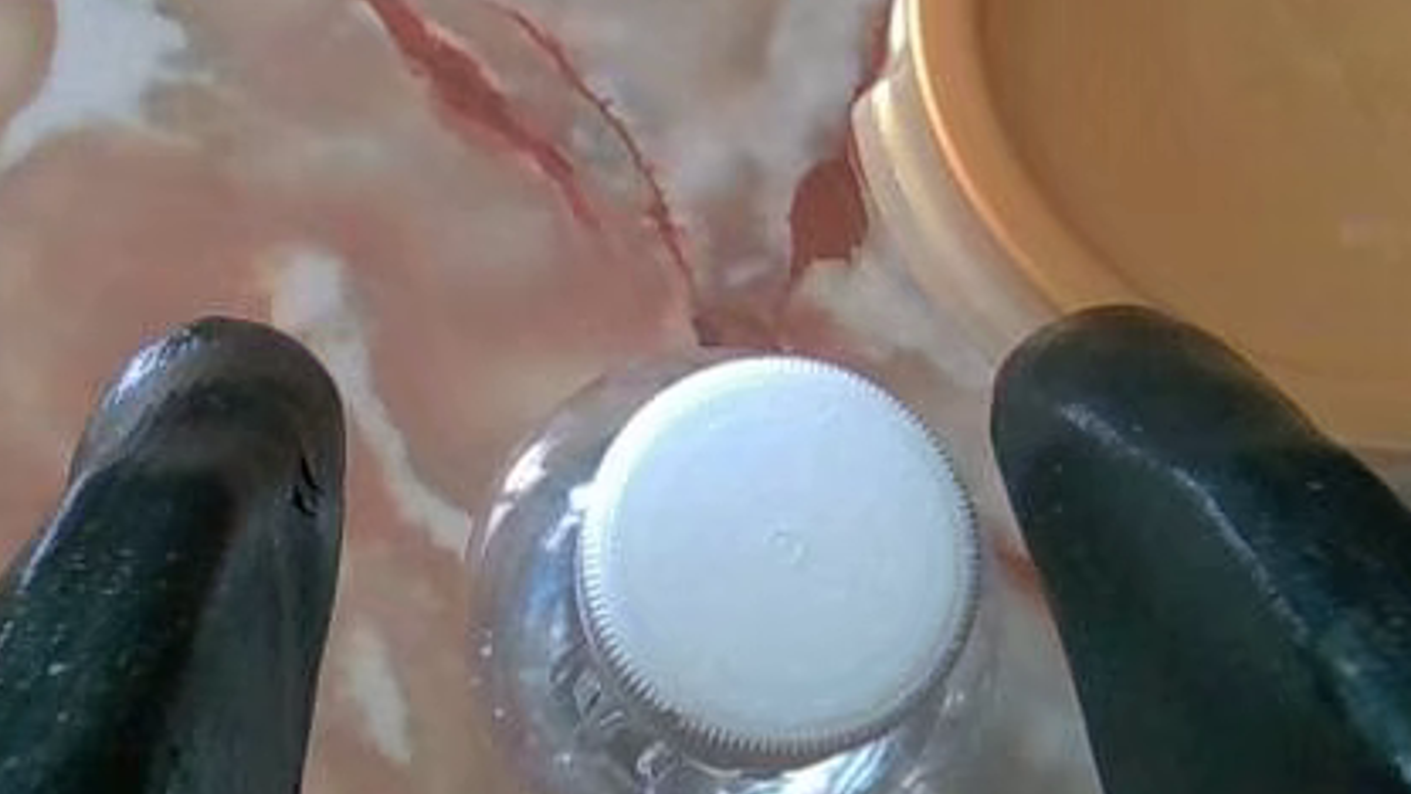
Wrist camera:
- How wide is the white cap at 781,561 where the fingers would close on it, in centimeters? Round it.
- 3 cm
